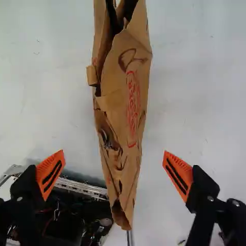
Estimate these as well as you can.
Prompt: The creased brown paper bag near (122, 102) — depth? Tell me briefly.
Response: The creased brown paper bag near (122, 102) lies at roughly 0.191 m from the camera.

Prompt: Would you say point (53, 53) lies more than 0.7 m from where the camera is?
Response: no

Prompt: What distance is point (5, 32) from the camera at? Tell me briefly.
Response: In camera coordinates, point (5, 32) has a depth of 0.376 m.

